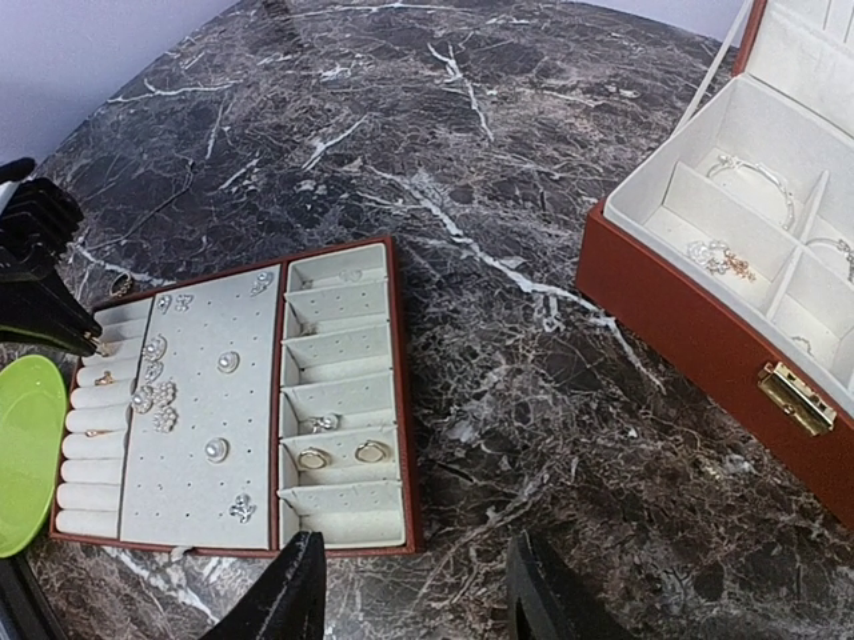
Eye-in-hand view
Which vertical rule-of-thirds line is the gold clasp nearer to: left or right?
right
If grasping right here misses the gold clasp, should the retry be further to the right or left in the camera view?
right
